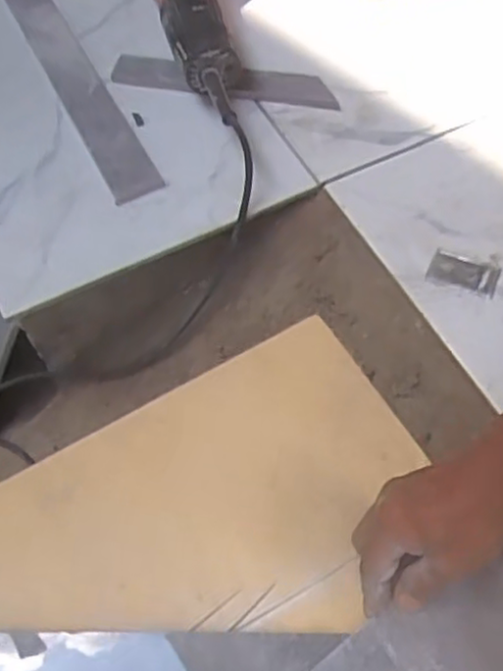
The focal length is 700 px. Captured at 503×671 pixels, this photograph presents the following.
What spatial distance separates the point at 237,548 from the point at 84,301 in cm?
27.9

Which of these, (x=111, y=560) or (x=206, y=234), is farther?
(x=206, y=234)

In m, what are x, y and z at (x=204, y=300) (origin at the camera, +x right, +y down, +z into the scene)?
(-0.045, -0.033, 0.680)

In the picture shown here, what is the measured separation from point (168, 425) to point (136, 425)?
26mm

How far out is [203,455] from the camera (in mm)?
530

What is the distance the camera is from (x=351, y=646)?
1.408ft

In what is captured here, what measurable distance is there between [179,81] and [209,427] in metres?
0.377

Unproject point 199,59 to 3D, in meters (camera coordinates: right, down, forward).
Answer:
(-0.047, -0.254, 0.662)

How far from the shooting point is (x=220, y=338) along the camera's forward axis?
0.657 metres

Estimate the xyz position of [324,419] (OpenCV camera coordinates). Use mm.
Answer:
(56, 64, 533)

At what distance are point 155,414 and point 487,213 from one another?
1.112 feet

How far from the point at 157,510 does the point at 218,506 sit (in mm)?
45

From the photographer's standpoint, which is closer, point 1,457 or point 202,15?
point 202,15

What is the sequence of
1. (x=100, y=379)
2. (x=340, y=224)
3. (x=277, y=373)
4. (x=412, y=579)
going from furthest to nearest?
(x=100, y=379) → (x=340, y=224) → (x=277, y=373) → (x=412, y=579)

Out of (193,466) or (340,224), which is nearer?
(193,466)

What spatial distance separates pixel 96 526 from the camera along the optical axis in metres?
0.516

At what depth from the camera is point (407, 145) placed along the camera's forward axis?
67.4 centimetres

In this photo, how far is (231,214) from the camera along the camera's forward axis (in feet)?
2.126

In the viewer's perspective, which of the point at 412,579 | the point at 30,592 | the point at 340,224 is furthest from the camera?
the point at 340,224

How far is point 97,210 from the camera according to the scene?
25.95 inches

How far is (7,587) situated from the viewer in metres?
0.501

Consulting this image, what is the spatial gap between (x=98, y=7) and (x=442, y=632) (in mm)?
738

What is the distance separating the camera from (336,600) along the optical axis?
18.49 inches
